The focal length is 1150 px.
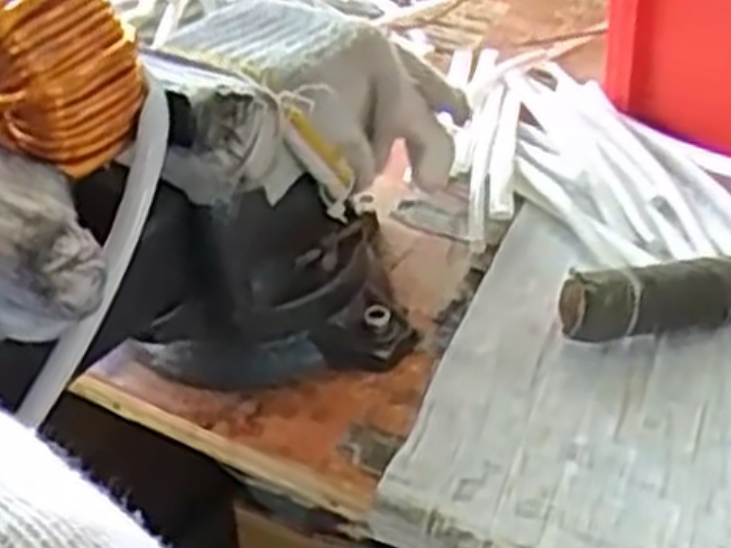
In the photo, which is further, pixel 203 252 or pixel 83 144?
pixel 203 252

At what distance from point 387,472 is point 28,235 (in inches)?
6.24

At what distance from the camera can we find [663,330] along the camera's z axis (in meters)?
0.47

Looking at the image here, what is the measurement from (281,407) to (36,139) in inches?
5.96

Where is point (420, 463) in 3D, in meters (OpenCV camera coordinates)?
(0.020, 0.069, 0.418)

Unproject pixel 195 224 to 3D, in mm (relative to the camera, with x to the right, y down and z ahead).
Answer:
(-63, -18, 435)

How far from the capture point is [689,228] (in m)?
0.53

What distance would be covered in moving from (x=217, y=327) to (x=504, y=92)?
0.893 ft

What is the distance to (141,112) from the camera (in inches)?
14.81

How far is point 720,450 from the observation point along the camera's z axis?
0.41m

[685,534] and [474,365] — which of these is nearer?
[685,534]

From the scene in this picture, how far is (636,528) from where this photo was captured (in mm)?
381

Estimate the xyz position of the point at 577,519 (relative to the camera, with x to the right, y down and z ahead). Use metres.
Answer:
(0.072, 0.083, 0.387)

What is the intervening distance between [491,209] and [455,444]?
5.76 inches

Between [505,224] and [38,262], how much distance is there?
0.26m

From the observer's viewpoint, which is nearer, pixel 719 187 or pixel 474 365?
pixel 474 365

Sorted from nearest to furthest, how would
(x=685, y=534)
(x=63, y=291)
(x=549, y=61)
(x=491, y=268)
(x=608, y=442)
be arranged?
(x=63, y=291) → (x=685, y=534) → (x=608, y=442) → (x=491, y=268) → (x=549, y=61)

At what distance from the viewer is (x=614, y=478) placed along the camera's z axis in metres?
0.40

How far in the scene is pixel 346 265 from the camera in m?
0.48

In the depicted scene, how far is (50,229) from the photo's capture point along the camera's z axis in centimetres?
32.6

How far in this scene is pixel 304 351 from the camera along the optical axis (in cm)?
46.5

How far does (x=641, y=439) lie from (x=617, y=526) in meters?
0.05

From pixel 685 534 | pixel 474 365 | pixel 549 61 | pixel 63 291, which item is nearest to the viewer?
pixel 63 291
